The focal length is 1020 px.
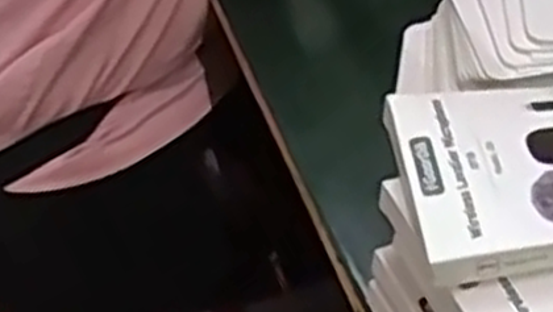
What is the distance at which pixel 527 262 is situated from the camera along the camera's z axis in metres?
0.38

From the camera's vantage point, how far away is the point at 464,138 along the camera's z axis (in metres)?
0.42

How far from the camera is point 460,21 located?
22.75 inches

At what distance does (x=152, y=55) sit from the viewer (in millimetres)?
730

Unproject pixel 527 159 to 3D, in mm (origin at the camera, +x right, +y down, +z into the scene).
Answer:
(102, 2, 408)

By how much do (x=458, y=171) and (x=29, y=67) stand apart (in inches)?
14.60

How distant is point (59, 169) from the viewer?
2.413ft

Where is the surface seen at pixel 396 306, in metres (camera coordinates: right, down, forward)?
(0.054, 0.067, 0.451)

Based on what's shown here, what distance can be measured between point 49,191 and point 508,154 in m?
0.42

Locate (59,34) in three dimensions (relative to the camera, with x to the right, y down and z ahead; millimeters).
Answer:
(-141, -79, 678)

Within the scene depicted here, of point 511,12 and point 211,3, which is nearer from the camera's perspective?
point 511,12

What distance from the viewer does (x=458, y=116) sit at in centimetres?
43.5

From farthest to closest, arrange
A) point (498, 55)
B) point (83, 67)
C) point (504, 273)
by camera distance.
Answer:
point (83, 67), point (498, 55), point (504, 273)

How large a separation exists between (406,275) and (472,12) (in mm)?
197

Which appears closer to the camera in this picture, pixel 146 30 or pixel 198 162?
pixel 146 30

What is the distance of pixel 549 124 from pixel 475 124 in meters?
0.03

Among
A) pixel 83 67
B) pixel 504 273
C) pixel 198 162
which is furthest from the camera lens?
pixel 198 162

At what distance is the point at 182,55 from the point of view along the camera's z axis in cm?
74.8

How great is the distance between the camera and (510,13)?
21.97 inches

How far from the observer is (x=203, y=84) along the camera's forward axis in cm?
76.8

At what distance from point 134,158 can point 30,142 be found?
0.240ft
